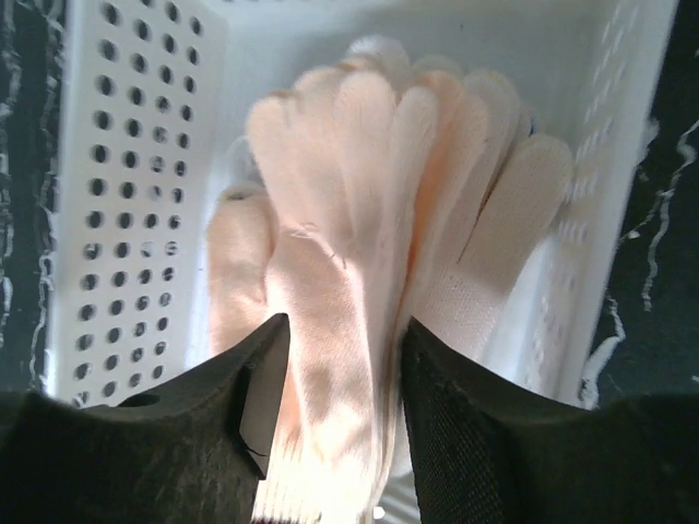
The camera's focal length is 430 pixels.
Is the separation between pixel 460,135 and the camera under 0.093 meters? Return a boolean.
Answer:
False
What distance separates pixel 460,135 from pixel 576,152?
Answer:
Roughly 0.066 meters in a straight line.
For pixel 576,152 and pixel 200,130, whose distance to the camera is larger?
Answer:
Pixel 200,130 is the farther one.
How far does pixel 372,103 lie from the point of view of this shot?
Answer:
It's roughly 0.143 meters from the lens.
